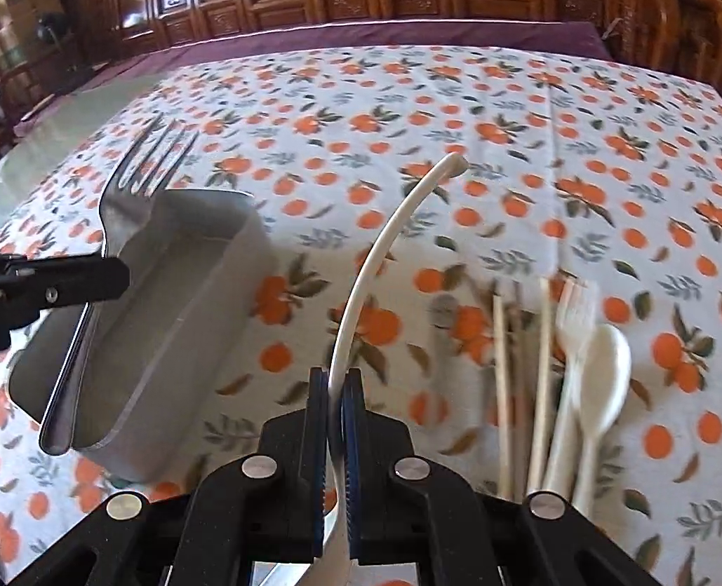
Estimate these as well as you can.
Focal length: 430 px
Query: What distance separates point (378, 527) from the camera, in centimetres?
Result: 6.8 cm.
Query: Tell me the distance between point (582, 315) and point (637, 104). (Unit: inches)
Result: 14.1 in.
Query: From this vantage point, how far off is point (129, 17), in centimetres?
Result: 137.1 cm.
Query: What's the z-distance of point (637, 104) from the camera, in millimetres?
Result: 417 mm.
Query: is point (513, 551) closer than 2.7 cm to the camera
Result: Nope.
